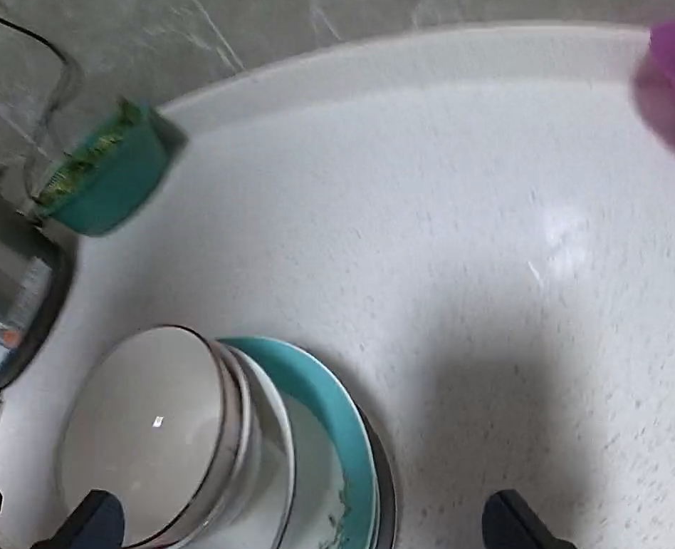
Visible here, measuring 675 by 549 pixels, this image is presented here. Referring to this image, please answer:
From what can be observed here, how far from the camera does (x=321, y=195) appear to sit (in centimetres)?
37.9

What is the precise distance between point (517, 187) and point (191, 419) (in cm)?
27.1

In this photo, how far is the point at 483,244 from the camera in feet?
0.930

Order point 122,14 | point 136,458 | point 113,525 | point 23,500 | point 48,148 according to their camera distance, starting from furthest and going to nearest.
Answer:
1. point 48,148
2. point 122,14
3. point 23,500
4. point 136,458
5. point 113,525

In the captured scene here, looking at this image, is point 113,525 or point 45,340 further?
point 45,340

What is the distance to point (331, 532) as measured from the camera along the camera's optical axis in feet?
0.591

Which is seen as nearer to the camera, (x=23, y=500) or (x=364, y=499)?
(x=364, y=499)

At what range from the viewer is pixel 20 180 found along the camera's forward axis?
2.005 feet

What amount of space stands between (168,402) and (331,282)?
16.2cm

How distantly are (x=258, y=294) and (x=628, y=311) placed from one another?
264 mm

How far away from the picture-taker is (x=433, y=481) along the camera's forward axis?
204mm

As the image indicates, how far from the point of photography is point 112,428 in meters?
0.179

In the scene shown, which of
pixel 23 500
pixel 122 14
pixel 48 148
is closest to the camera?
pixel 23 500

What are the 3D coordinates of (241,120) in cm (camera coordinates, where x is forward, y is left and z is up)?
(53.1, 11.9, 20.4)

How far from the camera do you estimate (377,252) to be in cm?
31.5

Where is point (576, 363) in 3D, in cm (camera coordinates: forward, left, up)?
(21.2, -13.4, -4.3)

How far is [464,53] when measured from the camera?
381mm

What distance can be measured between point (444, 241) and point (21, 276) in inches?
17.82

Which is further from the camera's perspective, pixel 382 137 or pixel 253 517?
pixel 382 137

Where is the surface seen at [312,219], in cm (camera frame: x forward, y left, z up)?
(36.4, 2.0, 4.6)

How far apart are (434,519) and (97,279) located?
0.450 metres

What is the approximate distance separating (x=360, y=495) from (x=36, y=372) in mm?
433

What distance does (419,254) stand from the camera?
0.298 metres
